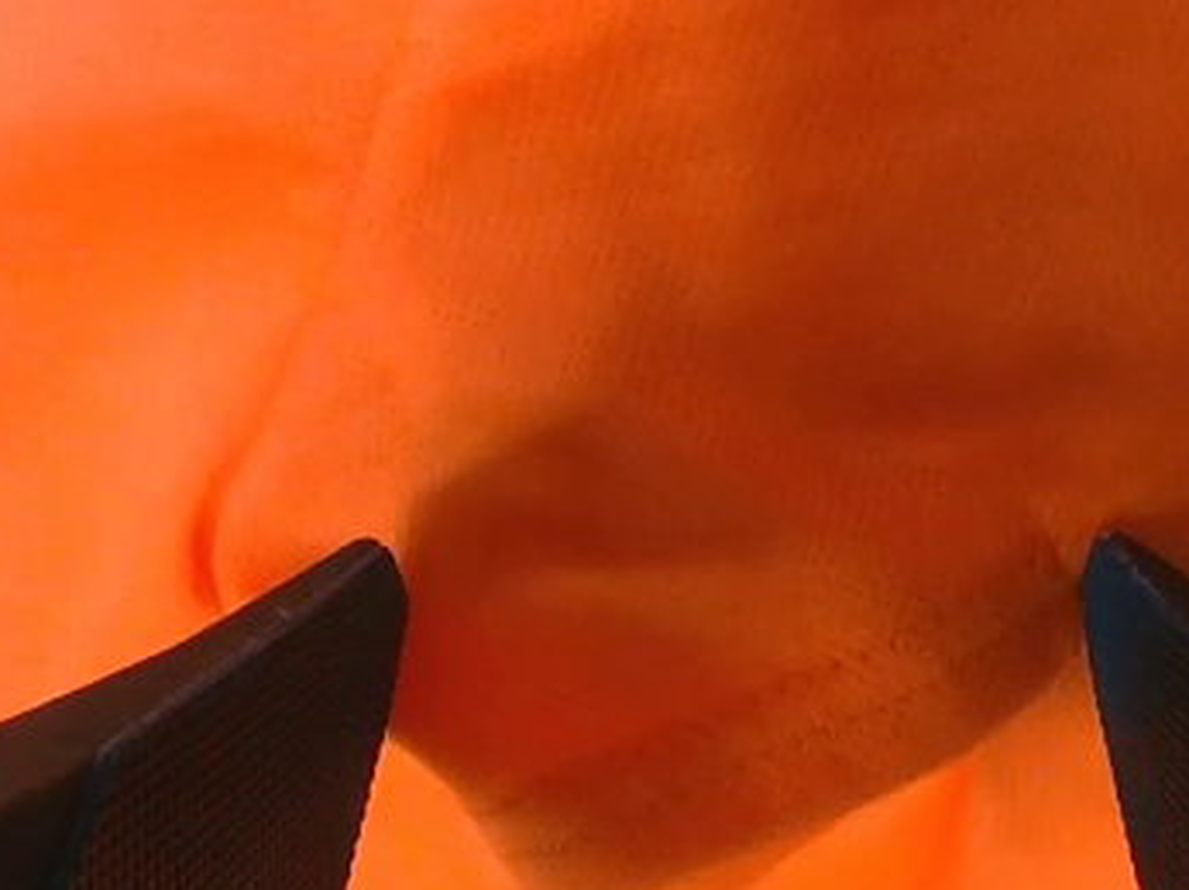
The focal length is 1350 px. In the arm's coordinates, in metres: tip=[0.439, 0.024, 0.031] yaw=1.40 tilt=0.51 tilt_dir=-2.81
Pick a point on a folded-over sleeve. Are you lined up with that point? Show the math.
Folded-over sleeve: pixel (816, 417)
Where the gripper would land: (734, 566)
Gap right in the image ≈ 0.009 m
Gap up in the image ≈ 0.019 m
Image right, in the arm's axes = (cos(yaw), sin(yaw)) = (cos(1.40), sin(1.40)) = (0.170, 0.985)
Image up, in the arm's axes = (-sin(yaw), cos(yaw)) = (-0.985, 0.170)
Move = gap right × image right + gap up × image up = 0.009 × (0.170, 0.985) + 0.019 × (-0.985, 0.170) = (-0.017, 0.012) m
New position = tip + move = (0.439, 0.024) + (-0.017, 0.012) = (0.422, 0.036) m
Length of the move = √((-0.017)² + 0.012²) = 0.021 m
Lined up (within 0.02 m)? 0.021 ≥ 0.02, so no
